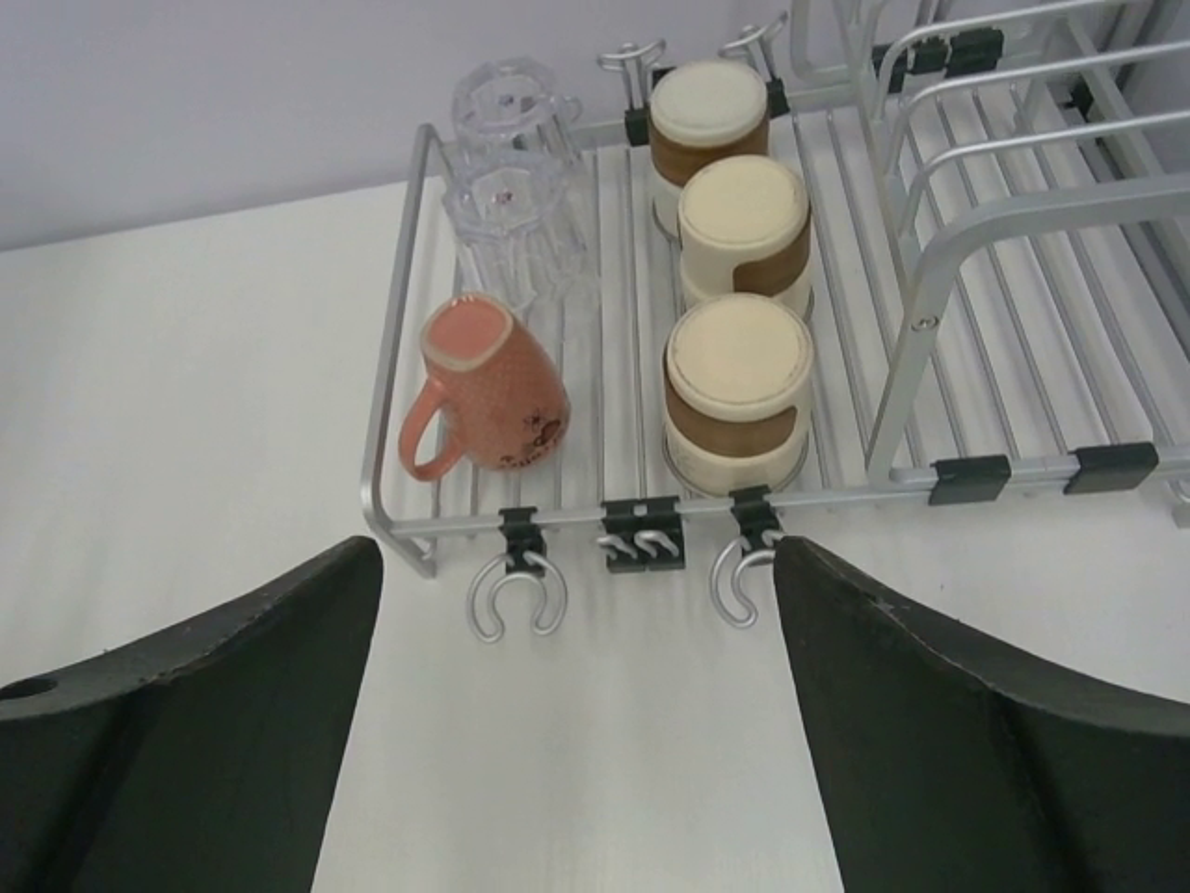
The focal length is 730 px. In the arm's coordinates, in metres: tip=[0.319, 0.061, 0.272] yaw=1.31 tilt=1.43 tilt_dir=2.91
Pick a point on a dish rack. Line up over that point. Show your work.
Dish rack: pixel (1001, 352)
Going straight down, the gripper lands at: (682, 757)
Gap right in the picture ~ 0.207 m
Gap up in the picture ~ 0.220 m
Picture right, in the arm's axes = (cos(yaw), sin(yaw)) = (cos(1.31), sin(1.31)) = (0.258, 0.966)
Picture up, in the arm's axes = (-sin(yaw), cos(yaw)) = (-0.966, 0.258)
Move = gap right * picture right + gap up * picture up = 0.207 * (0.258, 0.966) + 0.220 * (-0.966, 0.258) = (-0.159, 0.257) m
Target = tip + move = (0.319, 0.061) + (-0.159, 0.257) = (0.160, 0.318) m
Length of the move = sqrt((-0.159)**2 + 0.257**2) = 0.302 m
Already lined up (within 0.02 m)? 0.302 >= 0.02, so no
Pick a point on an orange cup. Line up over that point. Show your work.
Orange cup: pixel (497, 389)
Going straight down, the gripper lands at: (682, 757)
Gap right in the picture ~ -0.070 m
Gap up in the picture ~ 0.150 m
Picture right, in the arm's axes = (cos(yaw), sin(yaw)) = (cos(1.31), sin(1.31)) = (0.258, 0.966)
Picture up, in the arm's axes = (-sin(yaw), cos(yaw)) = (-0.966, 0.258)
Move = gap right * picture right + gap up * picture up = -0.070 * (0.258, 0.966) + 0.150 * (-0.966, 0.258) = (-0.163, -0.029) m
Target = tip + move = (0.319, 0.061) + (-0.163, -0.029) = (0.156, 0.032) m
Length of the move = sqrt((-0.163)**2 + (-0.029)**2) = 0.166 m
Already lined up (within 0.02 m)? 0.166 >= 0.02, so no
